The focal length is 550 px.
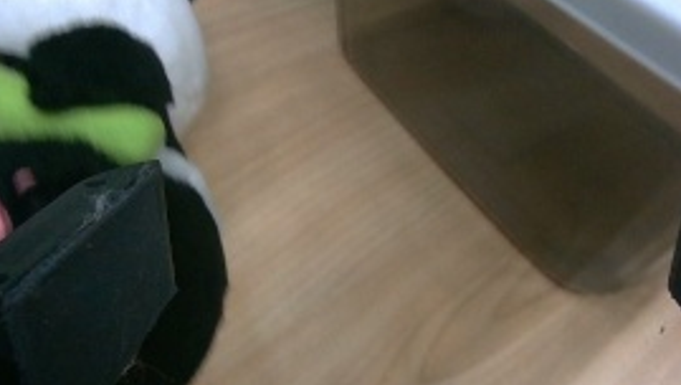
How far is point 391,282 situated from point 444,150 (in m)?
0.067

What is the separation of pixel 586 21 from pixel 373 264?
125mm

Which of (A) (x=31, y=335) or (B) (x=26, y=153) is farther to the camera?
(B) (x=26, y=153)

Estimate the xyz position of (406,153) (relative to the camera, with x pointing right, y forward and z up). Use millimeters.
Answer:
(32, 262, 19)

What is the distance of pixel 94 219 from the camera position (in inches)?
2.85

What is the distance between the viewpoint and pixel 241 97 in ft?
0.911

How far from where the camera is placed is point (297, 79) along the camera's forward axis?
0.942 ft

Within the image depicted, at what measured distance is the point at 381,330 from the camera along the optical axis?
21.1cm

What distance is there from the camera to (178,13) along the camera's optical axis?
203 mm

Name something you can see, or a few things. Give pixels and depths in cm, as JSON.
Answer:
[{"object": "storage box", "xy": [517, 120], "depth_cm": 19.6}]

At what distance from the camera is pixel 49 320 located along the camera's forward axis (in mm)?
63

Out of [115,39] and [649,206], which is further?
[649,206]

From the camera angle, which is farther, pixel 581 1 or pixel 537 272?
pixel 537 272

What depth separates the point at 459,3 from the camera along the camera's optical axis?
0.640 ft

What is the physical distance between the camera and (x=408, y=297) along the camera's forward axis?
0.219 metres

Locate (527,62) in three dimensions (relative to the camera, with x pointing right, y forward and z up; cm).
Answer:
(6.2, 17.8, 4.3)

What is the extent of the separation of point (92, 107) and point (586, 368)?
190mm
